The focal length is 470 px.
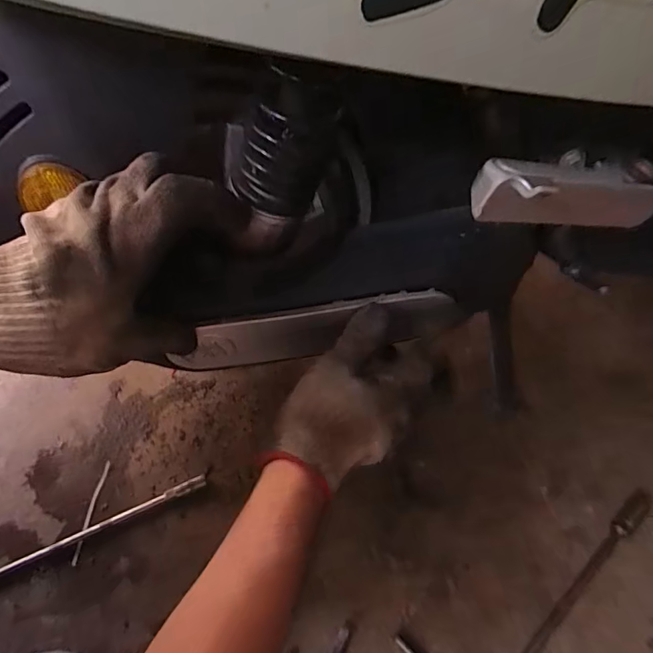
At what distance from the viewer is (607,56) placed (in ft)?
0.672

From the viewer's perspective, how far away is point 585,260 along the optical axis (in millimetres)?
429

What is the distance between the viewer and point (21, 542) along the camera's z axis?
1.522 feet

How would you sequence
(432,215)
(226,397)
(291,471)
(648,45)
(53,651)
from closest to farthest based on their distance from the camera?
1. (648,45)
2. (291,471)
3. (432,215)
4. (53,651)
5. (226,397)

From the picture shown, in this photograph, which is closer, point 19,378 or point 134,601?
point 134,601

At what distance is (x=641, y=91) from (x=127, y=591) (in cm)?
54.5

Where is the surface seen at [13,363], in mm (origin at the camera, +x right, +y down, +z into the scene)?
(-160, 20, 227)

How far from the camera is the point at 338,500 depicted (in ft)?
1.701

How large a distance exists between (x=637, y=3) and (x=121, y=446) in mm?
563

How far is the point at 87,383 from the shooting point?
59.4 cm

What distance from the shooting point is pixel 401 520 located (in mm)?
515

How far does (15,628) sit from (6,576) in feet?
0.181

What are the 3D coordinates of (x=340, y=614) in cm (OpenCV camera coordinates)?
(1.4, 29.3, 44.0)

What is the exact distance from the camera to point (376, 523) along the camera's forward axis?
51.1 cm

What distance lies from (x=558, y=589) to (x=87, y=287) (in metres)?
0.538

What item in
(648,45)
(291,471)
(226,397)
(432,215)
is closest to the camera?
(648,45)

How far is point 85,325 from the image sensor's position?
23.3cm

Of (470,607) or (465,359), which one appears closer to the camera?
(470,607)

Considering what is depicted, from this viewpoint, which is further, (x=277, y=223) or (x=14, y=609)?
(x=14, y=609)

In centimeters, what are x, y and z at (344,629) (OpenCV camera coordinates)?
(1.8, 30.3, 43.0)

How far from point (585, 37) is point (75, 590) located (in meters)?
0.574

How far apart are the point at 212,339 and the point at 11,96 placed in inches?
6.72

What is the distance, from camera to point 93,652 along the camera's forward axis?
1.307 ft
